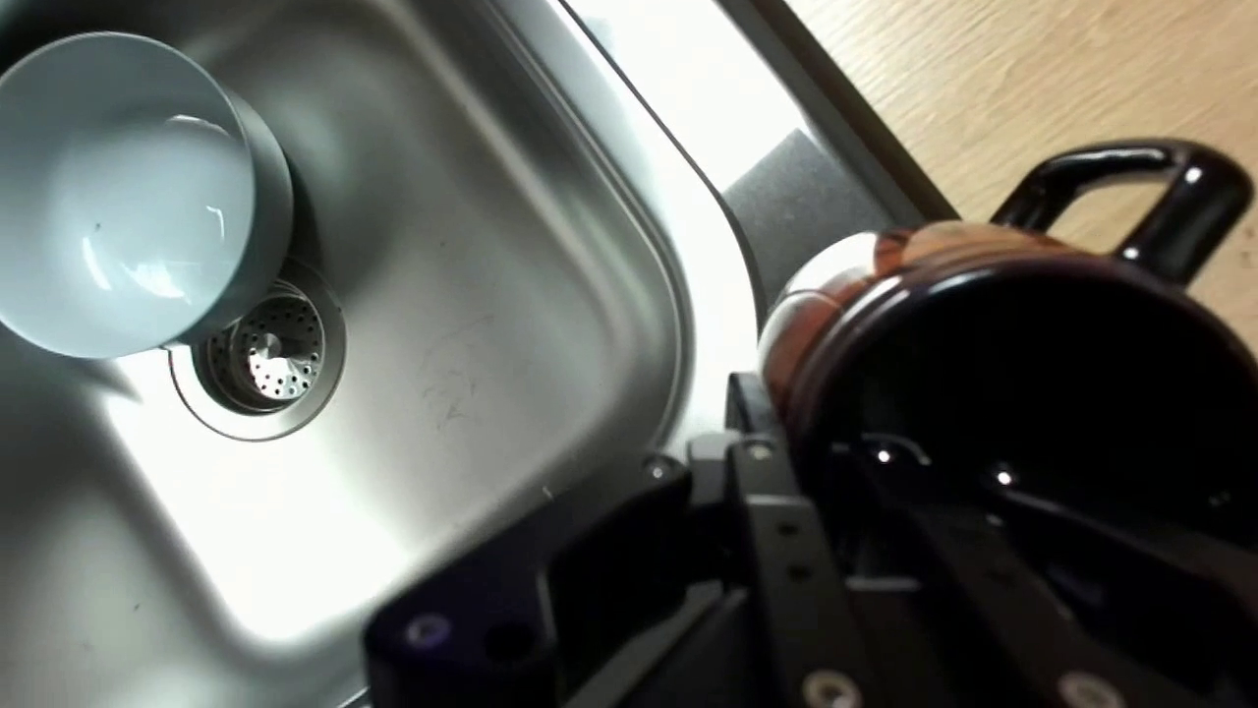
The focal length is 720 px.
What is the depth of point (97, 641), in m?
0.367
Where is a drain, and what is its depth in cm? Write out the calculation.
Location: (256, 377)
Endpoints: (199, 418), (339, 308)
Apparent size = √((339 − 199)² + (418 − 308)²) = 178 px
Actual size ≈ 11.1 cm
Depth = focal length × actual size ÷ apparent size = 720 × 11.1 ÷ 178 = 44.9 cm
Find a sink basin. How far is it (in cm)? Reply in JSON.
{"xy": [517, 268], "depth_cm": 41.8}
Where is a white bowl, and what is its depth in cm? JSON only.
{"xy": [145, 185], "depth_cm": 44.9}
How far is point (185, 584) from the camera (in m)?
0.418
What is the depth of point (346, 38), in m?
0.441
